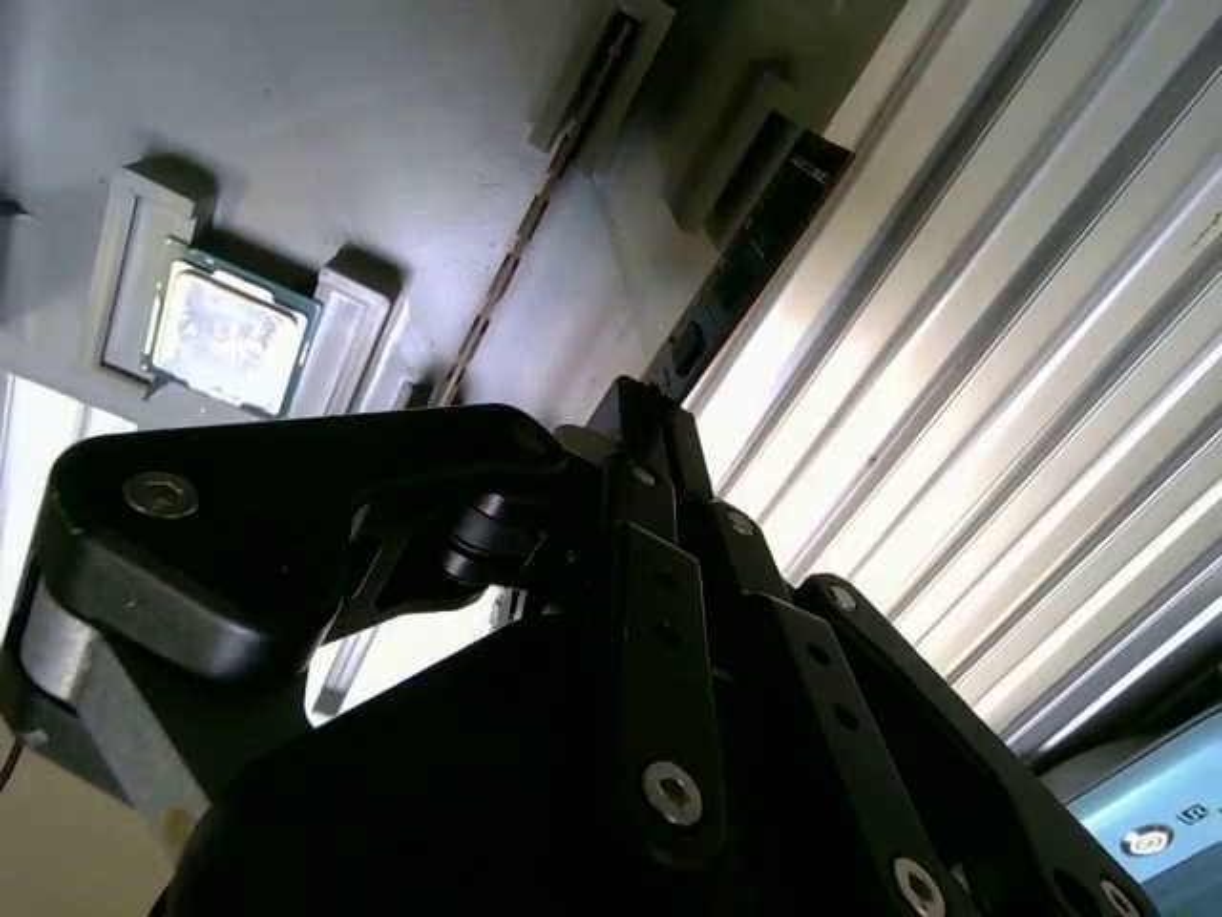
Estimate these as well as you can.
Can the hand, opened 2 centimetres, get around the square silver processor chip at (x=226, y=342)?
No.
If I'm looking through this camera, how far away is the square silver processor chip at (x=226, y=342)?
About 18.5 centimetres.
